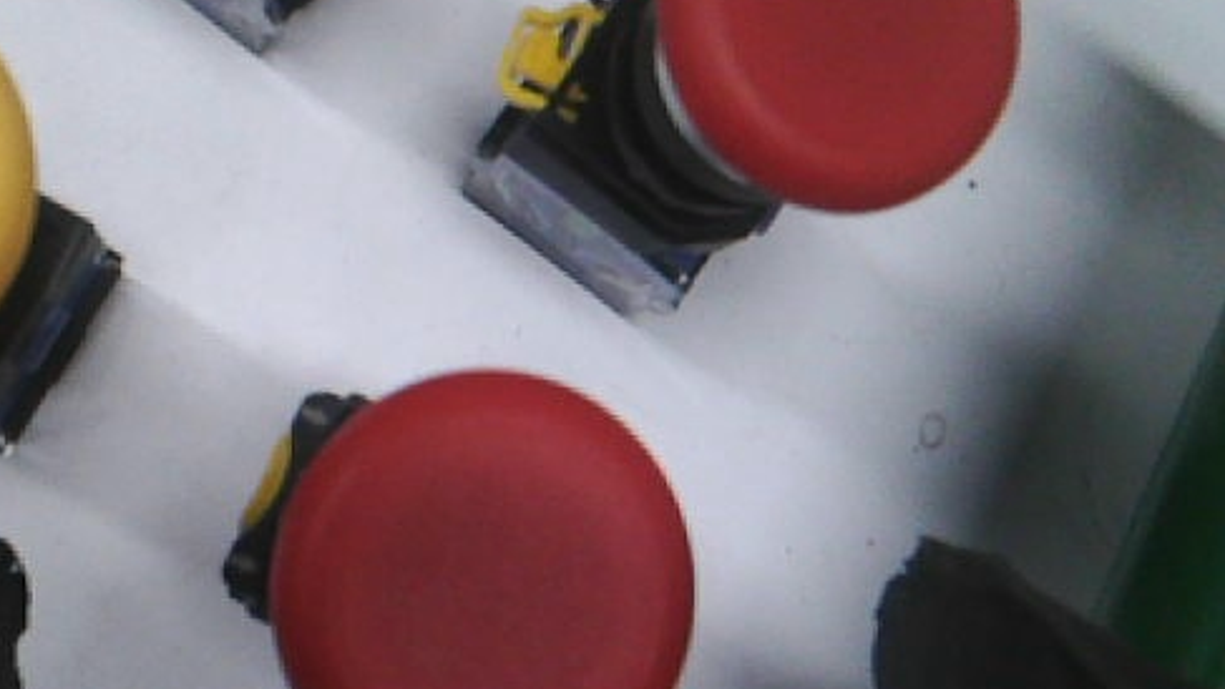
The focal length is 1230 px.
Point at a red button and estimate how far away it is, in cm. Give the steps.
Pixel: (481, 562)
Opposite edges: (272, 593), (692, 593)
Apparent span = 692 − 272 = 420 px
Actual span ≈ 3.8 cm
Depth = focal length × actual span / apparent span = 1230 × 3.8 / 420 = 11.1 cm
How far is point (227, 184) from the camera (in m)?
0.180
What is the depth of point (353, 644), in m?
0.104
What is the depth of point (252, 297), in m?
0.179
